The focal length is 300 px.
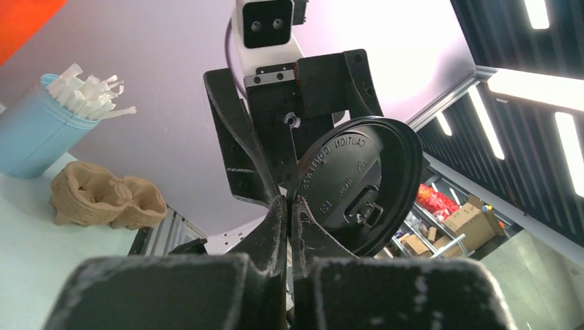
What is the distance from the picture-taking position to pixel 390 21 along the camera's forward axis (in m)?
0.71

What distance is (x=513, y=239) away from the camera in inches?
138.58

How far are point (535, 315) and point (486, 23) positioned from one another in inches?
146.72

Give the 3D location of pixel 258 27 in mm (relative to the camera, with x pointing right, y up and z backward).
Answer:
(-29, 113, -241)

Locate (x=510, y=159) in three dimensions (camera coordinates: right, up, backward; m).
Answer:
(2.436, 0.071, -3.289)

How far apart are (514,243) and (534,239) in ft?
0.78

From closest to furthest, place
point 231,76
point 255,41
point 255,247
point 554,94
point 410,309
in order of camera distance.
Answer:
point 410,309, point 255,247, point 231,76, point 255,41, point 554,94

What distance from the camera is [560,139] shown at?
2505 mm

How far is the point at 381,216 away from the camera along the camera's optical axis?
186 millimetres

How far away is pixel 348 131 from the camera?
14.8 centimetres

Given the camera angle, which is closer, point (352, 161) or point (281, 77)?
point (352, 161)

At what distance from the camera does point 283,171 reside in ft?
0.84

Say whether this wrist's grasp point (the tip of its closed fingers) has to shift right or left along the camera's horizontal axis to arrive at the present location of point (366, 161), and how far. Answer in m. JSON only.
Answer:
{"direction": "right", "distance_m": 0.043}

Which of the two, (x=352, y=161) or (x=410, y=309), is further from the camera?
(x=352, y=161)

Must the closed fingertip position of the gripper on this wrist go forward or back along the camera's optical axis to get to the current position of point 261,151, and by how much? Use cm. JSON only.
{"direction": "forward", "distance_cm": 4.7}

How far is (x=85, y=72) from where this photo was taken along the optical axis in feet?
2.12

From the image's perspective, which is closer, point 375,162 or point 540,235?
point 375,162

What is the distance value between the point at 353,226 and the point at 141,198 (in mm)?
593

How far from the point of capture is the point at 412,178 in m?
0.18

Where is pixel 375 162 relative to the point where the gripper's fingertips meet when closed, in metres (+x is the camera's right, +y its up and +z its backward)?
(0.050, 0.020, -0.025)

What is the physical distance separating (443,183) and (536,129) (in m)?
1.88

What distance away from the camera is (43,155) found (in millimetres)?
501

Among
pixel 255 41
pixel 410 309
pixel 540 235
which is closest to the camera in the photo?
pixel 410 309

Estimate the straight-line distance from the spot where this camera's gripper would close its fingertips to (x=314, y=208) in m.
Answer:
0.02

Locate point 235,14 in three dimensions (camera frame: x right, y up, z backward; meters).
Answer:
(-0.048, 0.124, -0.240)

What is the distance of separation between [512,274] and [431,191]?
1358 millimetres

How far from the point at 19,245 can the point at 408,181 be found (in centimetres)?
54.2
